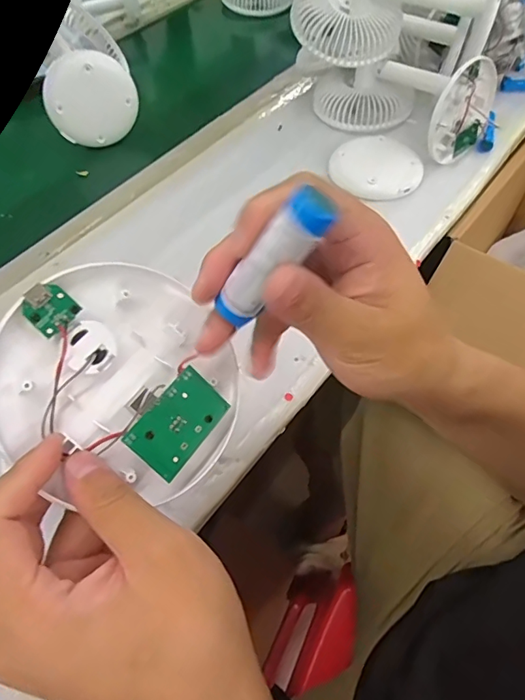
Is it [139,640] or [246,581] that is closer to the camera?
[139,640]

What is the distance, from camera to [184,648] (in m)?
0.167

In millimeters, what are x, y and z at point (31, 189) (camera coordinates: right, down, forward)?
(-300, -209, 635)

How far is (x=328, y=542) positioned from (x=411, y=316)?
0.746 m

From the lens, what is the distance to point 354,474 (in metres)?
0.554

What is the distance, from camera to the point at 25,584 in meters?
0.160

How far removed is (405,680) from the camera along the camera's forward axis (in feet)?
1.138

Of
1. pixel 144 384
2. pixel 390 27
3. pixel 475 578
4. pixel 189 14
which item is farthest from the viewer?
pixel 189 14

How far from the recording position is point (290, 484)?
120.3 centimetres

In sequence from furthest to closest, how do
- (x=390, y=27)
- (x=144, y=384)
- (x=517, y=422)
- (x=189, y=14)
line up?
(x=189, y=14) > (x=390, y=27) > (x=517, y=422) > (x=144, y=384)

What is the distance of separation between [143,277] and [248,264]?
64mm

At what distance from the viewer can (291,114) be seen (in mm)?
653

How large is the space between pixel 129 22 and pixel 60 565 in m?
0.905

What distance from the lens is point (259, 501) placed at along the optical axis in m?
1.173

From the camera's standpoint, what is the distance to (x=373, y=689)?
1.228ft

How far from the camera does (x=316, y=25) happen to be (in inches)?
22.27

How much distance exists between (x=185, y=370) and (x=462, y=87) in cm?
49.4

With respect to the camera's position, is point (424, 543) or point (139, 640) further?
point (424, 543)

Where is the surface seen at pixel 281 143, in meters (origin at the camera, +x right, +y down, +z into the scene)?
(0.024, -0.268, 0.633)

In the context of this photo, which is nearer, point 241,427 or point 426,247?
point 241,427

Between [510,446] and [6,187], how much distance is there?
2.090ft

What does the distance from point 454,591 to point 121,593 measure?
12.15 inches

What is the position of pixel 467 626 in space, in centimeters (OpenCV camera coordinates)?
(14.2, 19.2, 33.8)
